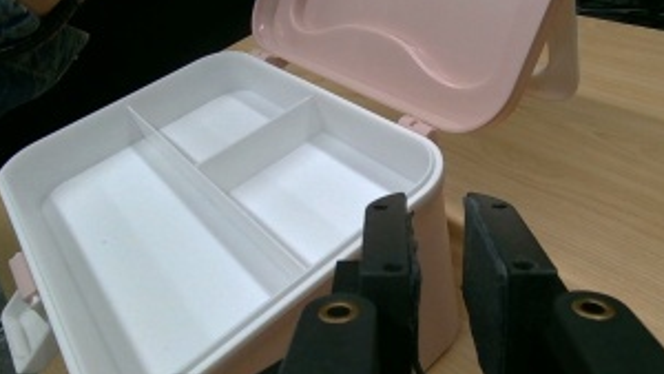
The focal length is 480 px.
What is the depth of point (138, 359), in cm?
18.6
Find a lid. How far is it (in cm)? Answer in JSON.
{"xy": [410, 16], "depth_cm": 29.6}
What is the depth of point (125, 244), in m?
0.242
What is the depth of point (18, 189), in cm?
26.5
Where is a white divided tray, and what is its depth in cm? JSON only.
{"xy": [187, 204], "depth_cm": 25.5}
